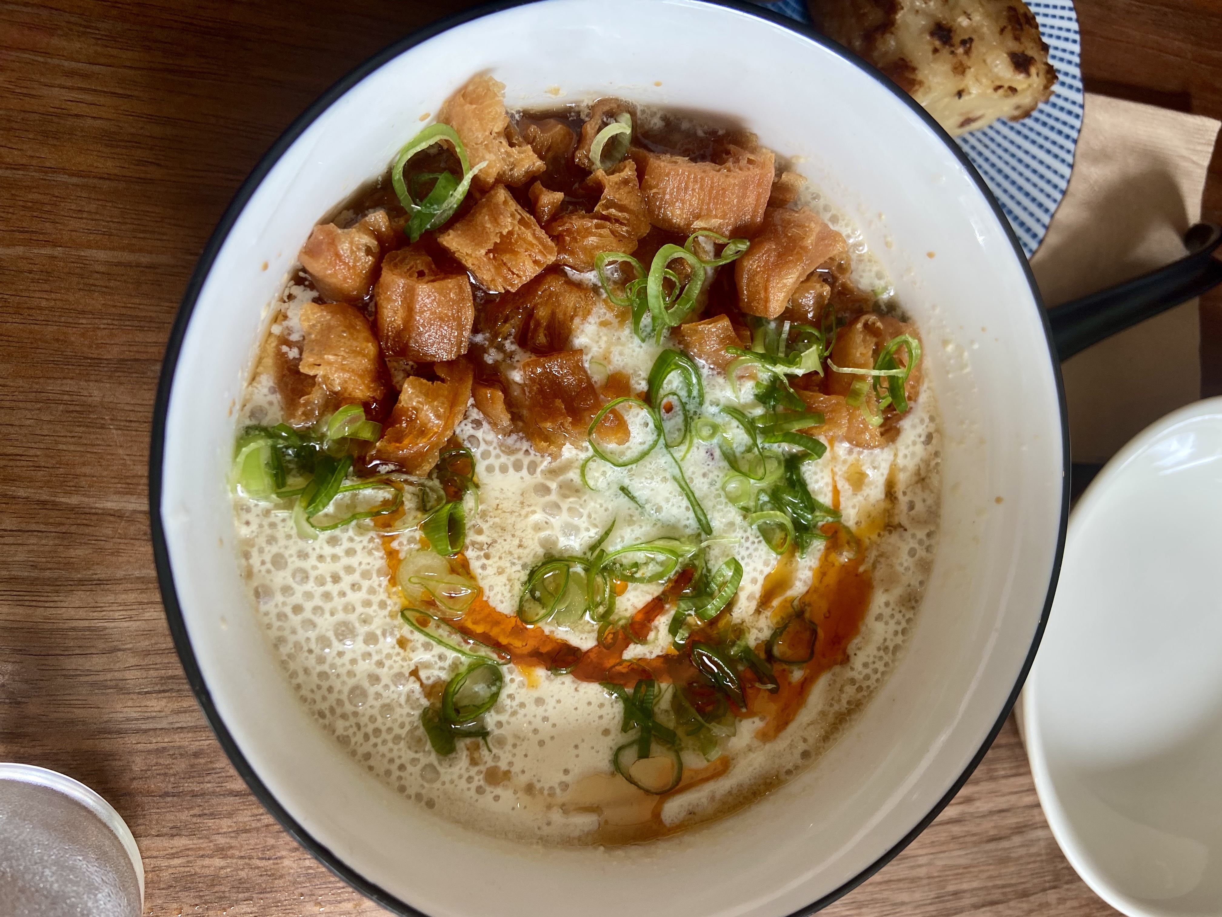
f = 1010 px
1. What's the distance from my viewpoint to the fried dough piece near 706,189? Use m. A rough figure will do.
In this image, the depth of the fried dough piece near 706,189 is roughly 0.20 meters.
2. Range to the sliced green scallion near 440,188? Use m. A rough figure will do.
Measured from the camera, the sliced green scallion near 440,188 is 0.19 meters away.
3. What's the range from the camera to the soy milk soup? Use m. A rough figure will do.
In camera coordinates, the soy milk soup has a depth of 0.21 meters.
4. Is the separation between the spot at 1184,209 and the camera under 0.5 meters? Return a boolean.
true
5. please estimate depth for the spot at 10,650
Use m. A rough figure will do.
Seen from the camera, the spot at 10,650 lies at a depth of 0.20 meters.
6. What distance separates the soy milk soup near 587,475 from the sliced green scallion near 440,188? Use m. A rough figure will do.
A string stretched from the soy milk soup near 587,475 to the sliced green scallion near 440,188 would measure 0.06 meters.
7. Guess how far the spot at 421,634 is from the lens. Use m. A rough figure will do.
The spot at 421,634 appears at a camera distance of 0.20 meters.
